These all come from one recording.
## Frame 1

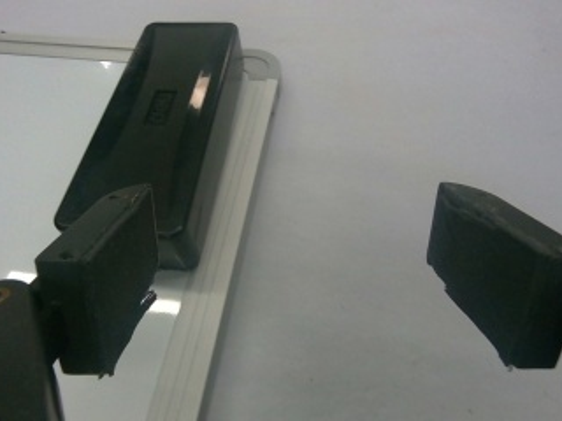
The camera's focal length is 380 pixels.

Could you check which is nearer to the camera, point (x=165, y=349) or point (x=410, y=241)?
point (x=165, y=349)
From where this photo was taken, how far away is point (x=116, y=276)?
7.6 centimeters
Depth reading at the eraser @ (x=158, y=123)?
16.1 centimeters
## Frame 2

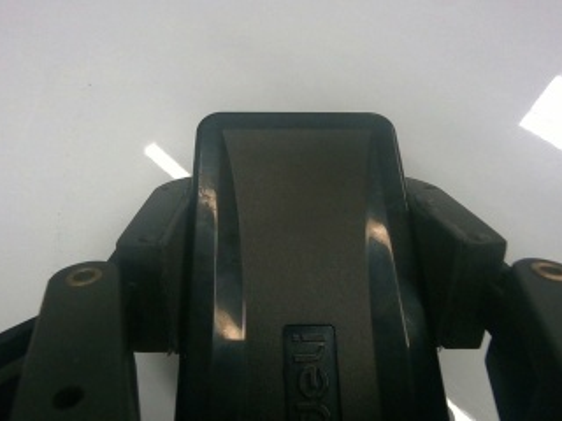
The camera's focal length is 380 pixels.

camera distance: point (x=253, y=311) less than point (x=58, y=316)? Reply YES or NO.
NO
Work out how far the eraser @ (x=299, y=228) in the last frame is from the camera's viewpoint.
9.0 centimeters
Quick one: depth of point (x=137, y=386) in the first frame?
13.2 centimeters
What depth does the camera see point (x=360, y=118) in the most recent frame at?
10.5 centimeters
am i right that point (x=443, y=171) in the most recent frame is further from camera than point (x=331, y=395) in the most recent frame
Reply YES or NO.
YES
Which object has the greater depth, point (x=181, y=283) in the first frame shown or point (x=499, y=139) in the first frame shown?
point (x=499, y=139) in the first frame shown
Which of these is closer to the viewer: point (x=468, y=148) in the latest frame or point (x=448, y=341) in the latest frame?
point (x=448, y=341) in the latest frame
